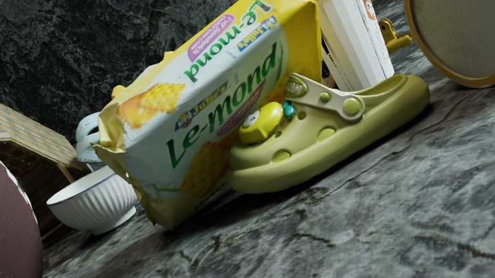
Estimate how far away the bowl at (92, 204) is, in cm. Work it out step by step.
Opposite edges: (61, 222), (130, 184)
Physical span across the line of sight ≈ 9.6 cm
Span in the image = √((130 − 61)² + (222 − 184)²) = 79 px
Focal length ≈ 640 px
Distance = focal length × physical span / span in the image = 640 × 9.6 / 79 = 77.8 cm
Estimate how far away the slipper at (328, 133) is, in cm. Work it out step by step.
Opposite edges: (229, 185), (418, 76)
Physical span across the line of sight ≈ 18.6 cm
Span in the image = √((418 − 229)² + (185 − 76)²) = 218 px
Distance = focal length × physical span / span in the image = 640 × 18.6 / 218 = 54.6 cm
